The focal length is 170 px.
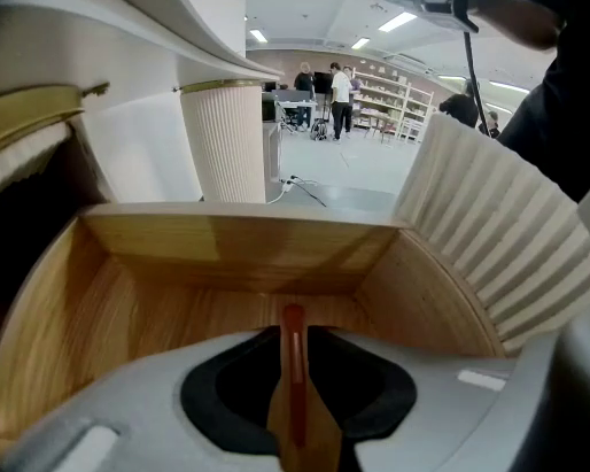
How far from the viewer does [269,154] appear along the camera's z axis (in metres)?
1.372

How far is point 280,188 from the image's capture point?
1264 mm

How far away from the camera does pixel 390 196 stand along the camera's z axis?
134.5 centimetres

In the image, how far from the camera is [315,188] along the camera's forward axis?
1306 mm

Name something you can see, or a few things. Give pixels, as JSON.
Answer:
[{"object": "thin red makeup stick", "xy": [295, 368]}, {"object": "drawer", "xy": [214, 244]}, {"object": "ribbed table leg", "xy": [231, 141]}]

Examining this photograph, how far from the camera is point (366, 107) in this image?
397.4 cm

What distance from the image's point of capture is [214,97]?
1.226 feet

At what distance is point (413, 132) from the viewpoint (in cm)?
365.8
